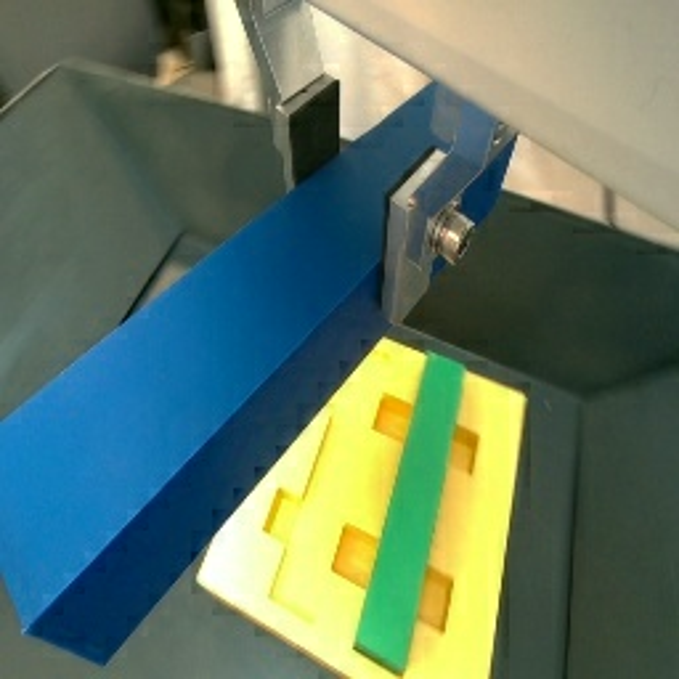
Nearer to camera: the surface at 576,319, or the green bar at 412,505? green bar at 412,505
Quick one: depth of the surface at 499,502 in millimeters? 354
Could you estimate how far the board at 505,531 is from the camera in millimeters? 344
Work out how far the surface at 348,478 is from the camera's viewpoint. (in millimeters) 372
what is distance of the surface at 372,57 to the camera
(in millimeters) 487
